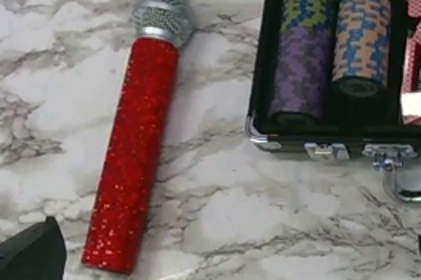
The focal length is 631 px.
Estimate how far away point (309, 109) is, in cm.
43.6
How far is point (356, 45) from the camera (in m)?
0.44
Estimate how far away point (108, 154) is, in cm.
48.0
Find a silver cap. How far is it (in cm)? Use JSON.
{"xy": [164, 15], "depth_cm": 49.6}
